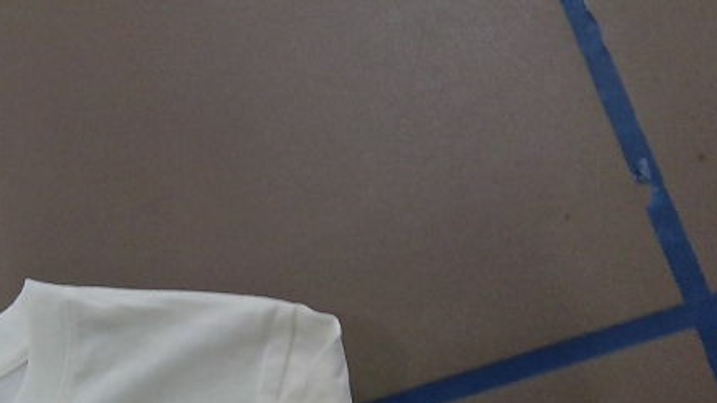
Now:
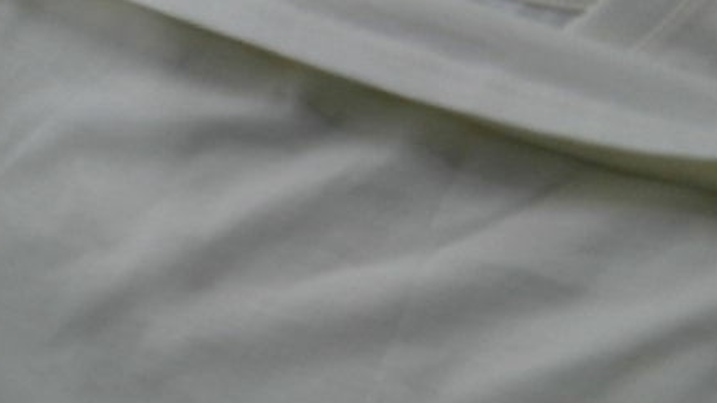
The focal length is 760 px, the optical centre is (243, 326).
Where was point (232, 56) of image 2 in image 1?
out of view
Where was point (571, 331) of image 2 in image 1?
out of view
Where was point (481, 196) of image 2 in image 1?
out of view
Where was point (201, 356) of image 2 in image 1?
out of view
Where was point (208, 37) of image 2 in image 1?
out of view
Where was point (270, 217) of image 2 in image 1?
out of view
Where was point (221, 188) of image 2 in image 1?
out of view
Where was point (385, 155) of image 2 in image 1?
out of view
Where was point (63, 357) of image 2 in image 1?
out of view
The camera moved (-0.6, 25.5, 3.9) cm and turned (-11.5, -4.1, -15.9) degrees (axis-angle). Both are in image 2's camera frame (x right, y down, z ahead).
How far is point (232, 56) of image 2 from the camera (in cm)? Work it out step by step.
Same point in image 1: out of view, so can't triangulate
Depth by eye ≈ 30.1 cm
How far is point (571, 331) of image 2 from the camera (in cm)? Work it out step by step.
Same point in image 1: out of view, so can't triangulate
Depth by eye ≈ 26.4 cm
